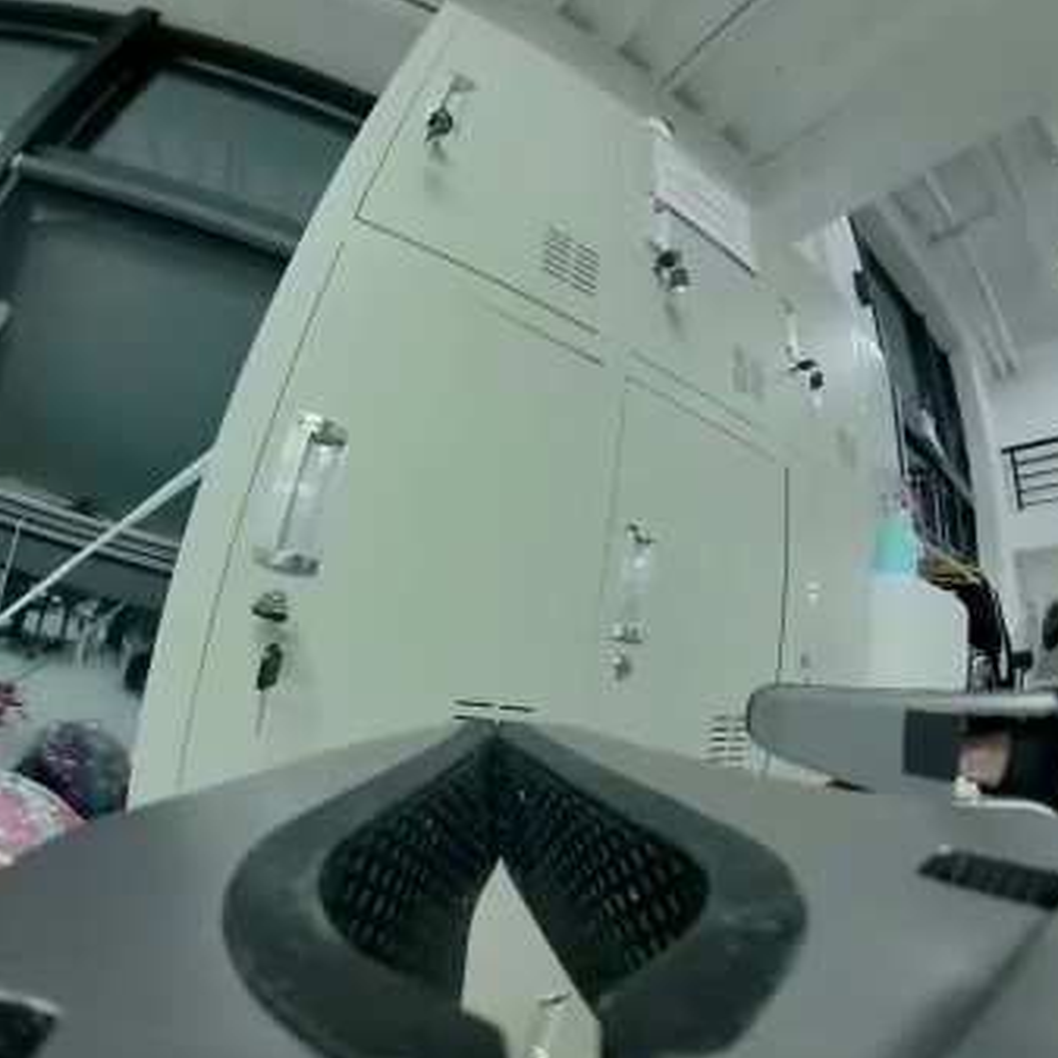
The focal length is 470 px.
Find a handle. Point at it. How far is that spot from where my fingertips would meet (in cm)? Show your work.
Where the fingertips would meet: at (532, 709), depth ≈ 11.0 cm
Handle: at (315, 450), depth ≈ 30.8 cm
Ahead = object depth − fingertip depth = 30.8 − 11.0 = 19.8 cm
Right of the fingertips ≈ -13.3 cm
Down from the fingertips ≈ -8.1 cm
Straight-line distance = √(ahead² + right² + down²) = √(19.8² + (-13.3)² + (-8.1)²) = 25.2 cm
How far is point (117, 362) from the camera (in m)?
0.911
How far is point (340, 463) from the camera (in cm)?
31.5
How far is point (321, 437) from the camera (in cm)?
31.2
